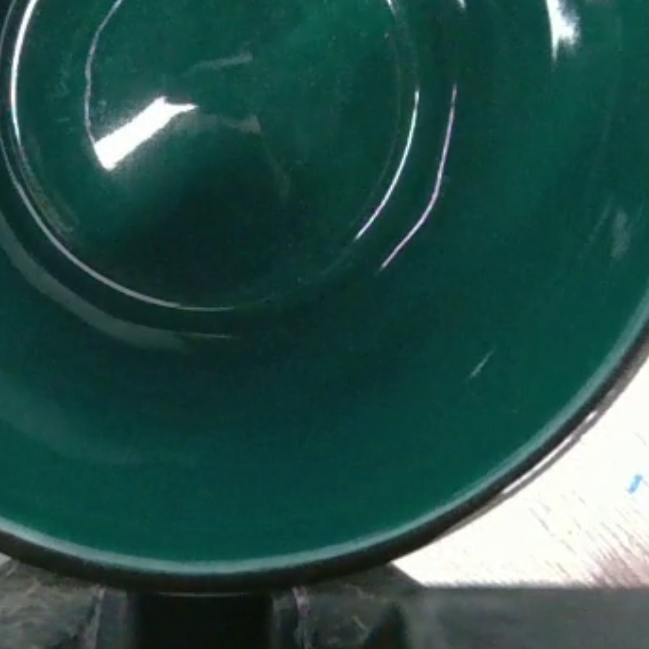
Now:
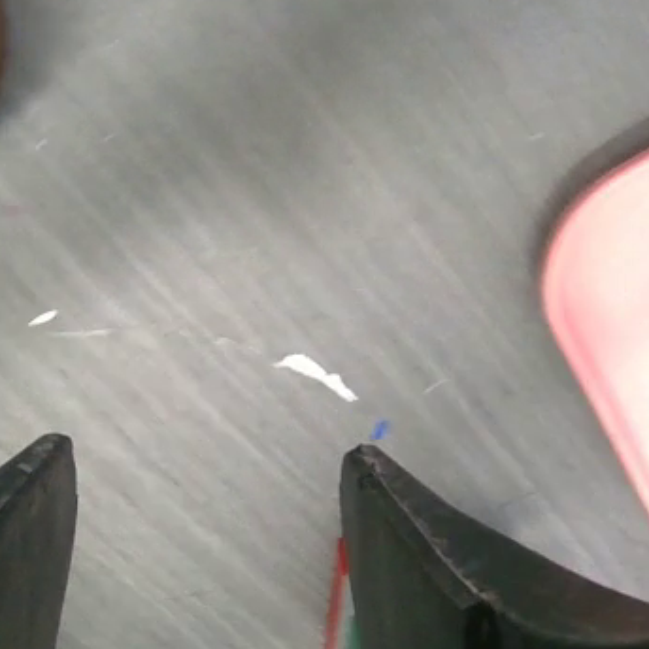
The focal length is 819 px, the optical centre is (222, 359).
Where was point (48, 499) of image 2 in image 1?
on the gripper
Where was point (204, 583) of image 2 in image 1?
hidden
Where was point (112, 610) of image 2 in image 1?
out of view
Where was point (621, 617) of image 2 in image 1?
on the gripper
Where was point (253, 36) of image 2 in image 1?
hidden
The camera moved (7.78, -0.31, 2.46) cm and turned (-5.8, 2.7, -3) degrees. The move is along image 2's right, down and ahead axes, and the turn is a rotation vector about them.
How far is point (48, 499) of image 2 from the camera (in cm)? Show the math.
Same point in image 1: it moves with the camera, so can't triangulate
Depth by eye ≈ 12.2 cm
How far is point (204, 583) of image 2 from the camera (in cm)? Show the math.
Same point in image 1: hidden, so can't triangulate
Depth by eye ≈ 30.1 cm
